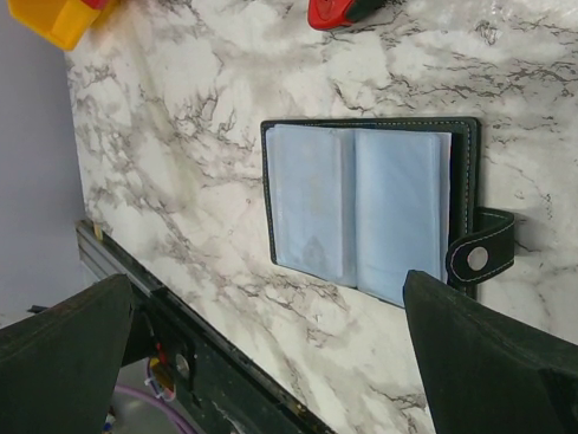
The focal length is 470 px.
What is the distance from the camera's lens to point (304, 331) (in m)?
0.345

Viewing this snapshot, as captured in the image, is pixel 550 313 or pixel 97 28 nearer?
pixel 550 313

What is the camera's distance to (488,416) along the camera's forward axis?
0.284 ft

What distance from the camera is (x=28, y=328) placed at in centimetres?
9.6

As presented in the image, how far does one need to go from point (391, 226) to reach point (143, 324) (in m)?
0.411

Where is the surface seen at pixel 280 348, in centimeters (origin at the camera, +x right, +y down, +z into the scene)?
(-0.7, 10.6, 37.5)

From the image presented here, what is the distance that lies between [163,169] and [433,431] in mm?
339

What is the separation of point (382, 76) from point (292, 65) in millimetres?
72

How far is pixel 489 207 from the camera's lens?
0.695 ft

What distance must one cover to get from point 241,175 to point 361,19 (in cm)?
16.3

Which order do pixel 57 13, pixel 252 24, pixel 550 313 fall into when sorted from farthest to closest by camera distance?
pixel 57 13 → pixel 252 24 → pixel 550 313

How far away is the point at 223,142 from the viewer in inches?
14.64

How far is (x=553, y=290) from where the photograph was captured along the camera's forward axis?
19.8cm

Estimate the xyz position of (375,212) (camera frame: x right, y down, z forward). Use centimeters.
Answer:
(4.7, -0.3, 25.4)

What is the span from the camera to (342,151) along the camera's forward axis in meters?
0.263

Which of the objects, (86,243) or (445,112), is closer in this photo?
(445,112)

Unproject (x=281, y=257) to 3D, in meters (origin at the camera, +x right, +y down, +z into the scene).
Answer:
(-0.005, 0.028, 0.327)

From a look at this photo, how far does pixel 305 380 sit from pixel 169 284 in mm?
230

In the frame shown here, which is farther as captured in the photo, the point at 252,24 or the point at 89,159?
the point at 89,159

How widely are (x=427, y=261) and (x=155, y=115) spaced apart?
32.7 centimetres

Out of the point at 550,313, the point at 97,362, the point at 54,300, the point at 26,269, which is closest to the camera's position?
the point at 97,362

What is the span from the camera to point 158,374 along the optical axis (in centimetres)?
60.2

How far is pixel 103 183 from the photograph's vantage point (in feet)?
2.057
